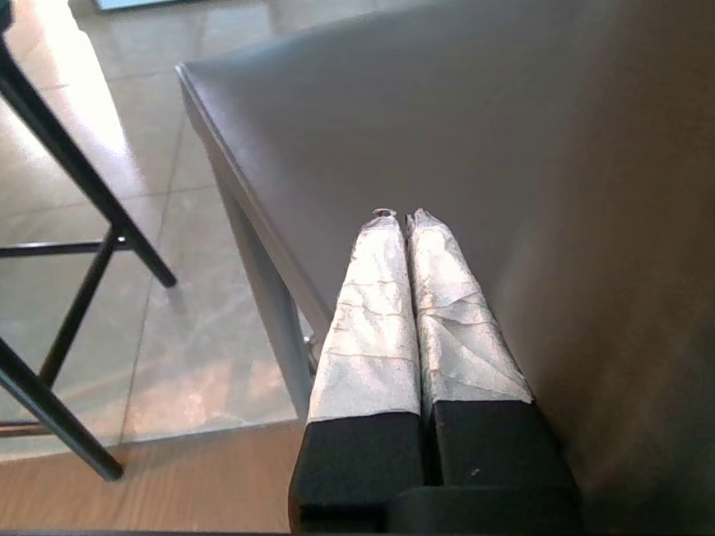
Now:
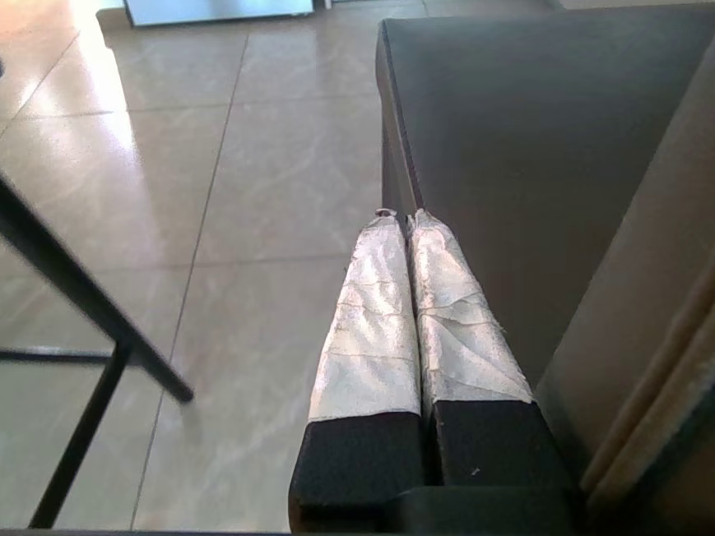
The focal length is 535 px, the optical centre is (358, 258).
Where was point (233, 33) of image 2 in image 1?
[192, 10]
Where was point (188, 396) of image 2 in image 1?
[172, 281]
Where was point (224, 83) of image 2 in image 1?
[187, 52]
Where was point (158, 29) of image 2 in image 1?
[123, 11]
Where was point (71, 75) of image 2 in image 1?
[46, 56]
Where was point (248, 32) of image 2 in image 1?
[205, 8]
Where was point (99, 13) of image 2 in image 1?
[70, 0]
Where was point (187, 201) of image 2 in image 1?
[161, 145]
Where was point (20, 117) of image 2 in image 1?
hidden
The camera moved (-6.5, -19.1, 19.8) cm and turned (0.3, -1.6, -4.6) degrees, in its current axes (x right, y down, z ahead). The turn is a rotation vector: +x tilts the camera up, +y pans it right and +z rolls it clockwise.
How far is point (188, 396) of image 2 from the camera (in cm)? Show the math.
Match in image 1: (172, 281)
Lens distortion: small
Corrected for the turn = (172, 281) rotated by (-0.3, 1.6, 4.6) degrees = (187, 269)
Disparity in y = 269 - 396 = -127 px
Pixels from centre = 269 - 258 = 11 px
Depth = (focal length * move down - pixels from centre * move ahead) / disparity = (535 * (-19.1) - 11 * 19.8) / (-127) = (-10218.5 - 217.8) / (-127) = -10436.3 / (-127) = 82.2 cm
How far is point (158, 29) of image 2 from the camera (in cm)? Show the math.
Match in image 1: (123, 11)
Lens distortion: small
Corrected for the turn = (123, 11) rotated by (-0.3, 1.6, 4.6) degrees = (161, 0)
Disparity in y = 0 - 29 = -29 px
Pixels from centre = 0 - 258 = -258 px
Depth = (focal length * move down - pixels from centre * move ahead) / disparity = (535 * (-19.1) - (-258) * 19.8) / (-29) = (-10218.5 - (-5108.4)) / (-29) = -5110.1 / (-29) = 176.2 cm
